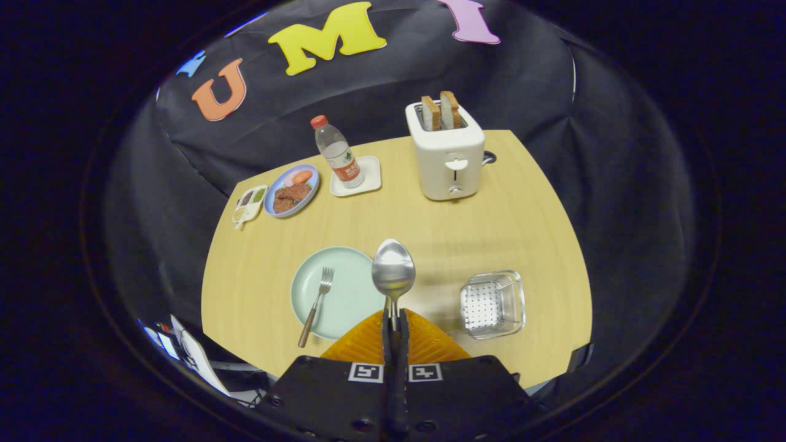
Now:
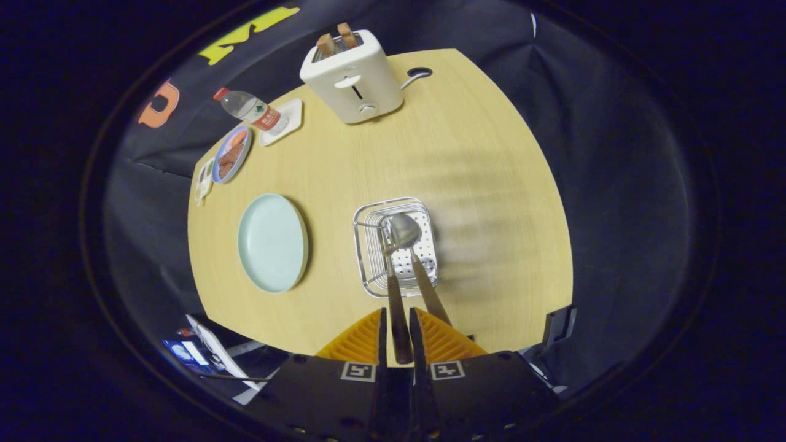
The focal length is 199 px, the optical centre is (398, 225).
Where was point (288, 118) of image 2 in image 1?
[364, 174]
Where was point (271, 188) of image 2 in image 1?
[342, 240]
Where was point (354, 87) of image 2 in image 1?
[457, 170]
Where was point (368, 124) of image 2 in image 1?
[447, 203]
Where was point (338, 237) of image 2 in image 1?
[416, 300]
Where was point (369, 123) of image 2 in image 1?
[448, 202]
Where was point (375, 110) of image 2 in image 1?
[461, 193]
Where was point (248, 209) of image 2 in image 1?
[314, 255]
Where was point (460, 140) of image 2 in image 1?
[520, 227]
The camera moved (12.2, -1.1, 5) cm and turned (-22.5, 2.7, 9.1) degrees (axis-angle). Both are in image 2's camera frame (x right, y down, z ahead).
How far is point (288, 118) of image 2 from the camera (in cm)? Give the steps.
Same point in image 1: (364, 174)
Lens distortion: too large to triangulate
Depth ≈ 36.2 cm
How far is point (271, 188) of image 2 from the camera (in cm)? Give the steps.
Same point in image 1: (342, 240)
Lens distortion: too large to triangulate
Depth ≈ 34.8 cm
